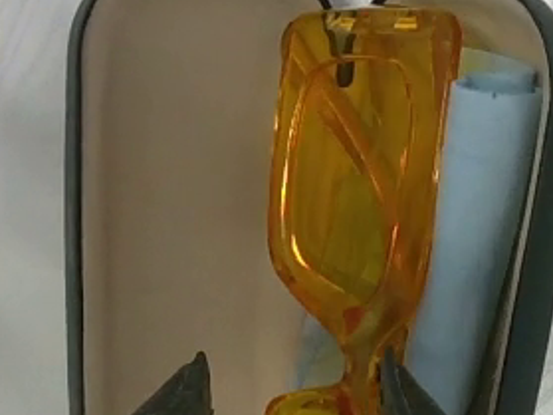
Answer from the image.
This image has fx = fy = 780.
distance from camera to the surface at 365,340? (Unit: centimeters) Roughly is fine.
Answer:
16 cm.
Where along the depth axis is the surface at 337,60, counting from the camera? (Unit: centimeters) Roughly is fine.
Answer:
16 cm.
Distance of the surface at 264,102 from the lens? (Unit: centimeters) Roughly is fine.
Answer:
18 cm.
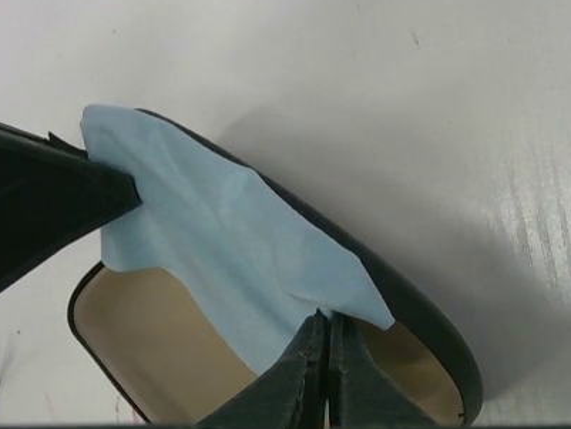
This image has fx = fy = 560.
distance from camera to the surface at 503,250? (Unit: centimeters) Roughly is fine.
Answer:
16 cm.
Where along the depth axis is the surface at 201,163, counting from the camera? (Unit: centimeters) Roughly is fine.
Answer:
18 cm.
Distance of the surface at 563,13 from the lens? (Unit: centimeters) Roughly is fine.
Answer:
15 cm.
